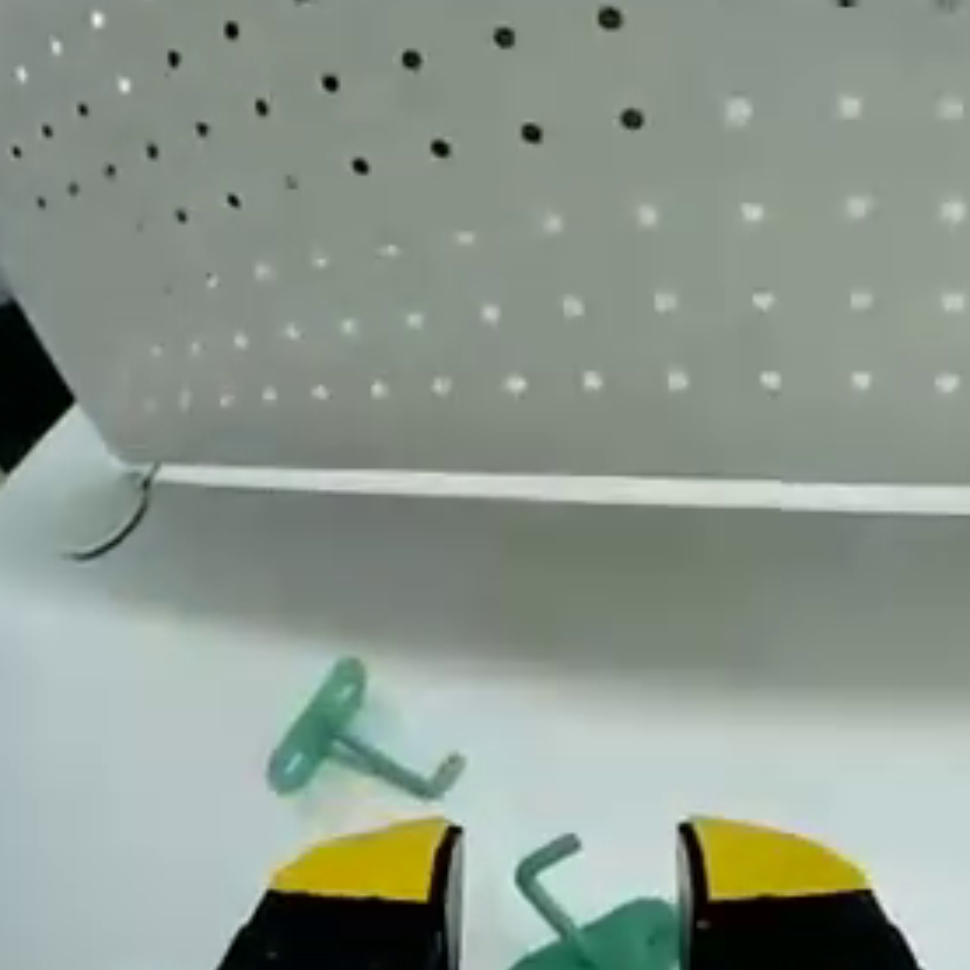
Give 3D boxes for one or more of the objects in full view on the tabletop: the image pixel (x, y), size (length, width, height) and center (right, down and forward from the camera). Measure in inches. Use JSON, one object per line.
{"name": "green plastic hook", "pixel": [323, 730], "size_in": [1.7, 1.6, 0.7], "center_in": [-1.4, 3.0, 7.5]}

